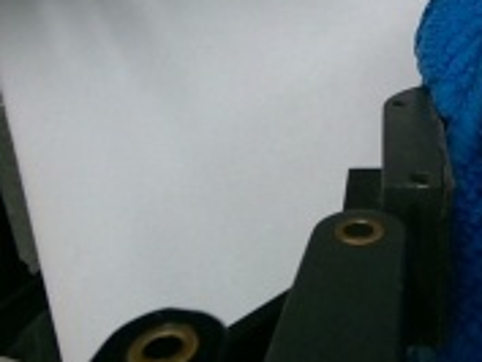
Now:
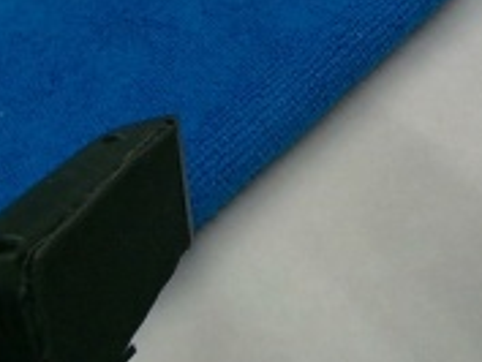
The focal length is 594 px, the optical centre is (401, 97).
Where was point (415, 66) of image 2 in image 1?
out of view
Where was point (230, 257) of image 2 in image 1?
out of view
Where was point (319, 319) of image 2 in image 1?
out of view
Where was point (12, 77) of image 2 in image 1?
hidden
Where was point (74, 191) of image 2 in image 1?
on the gripper
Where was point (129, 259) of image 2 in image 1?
on the gripper
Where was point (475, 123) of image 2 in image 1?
out of view
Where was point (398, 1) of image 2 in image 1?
out of view
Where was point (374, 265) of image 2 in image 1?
out of view
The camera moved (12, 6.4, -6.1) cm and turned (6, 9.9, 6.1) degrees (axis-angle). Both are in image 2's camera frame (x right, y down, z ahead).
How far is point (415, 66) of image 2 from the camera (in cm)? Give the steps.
Match in image 1: out of view, so can't triangulate
Estimated depth ≈ 17.4 cm
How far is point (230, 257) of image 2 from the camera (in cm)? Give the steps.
Match in image 1: out of view, so can't triangulate
Estimated depth ≈ 14.9 cm
